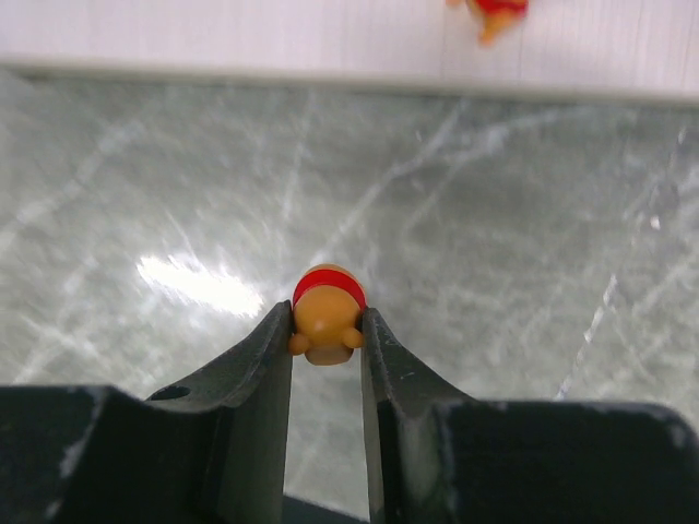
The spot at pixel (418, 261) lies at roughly 26.6 cm from the camera.
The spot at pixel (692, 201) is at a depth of 27.4 cm.
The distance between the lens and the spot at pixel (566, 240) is 27.1 cm.
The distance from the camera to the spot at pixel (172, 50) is 18.0 cm.
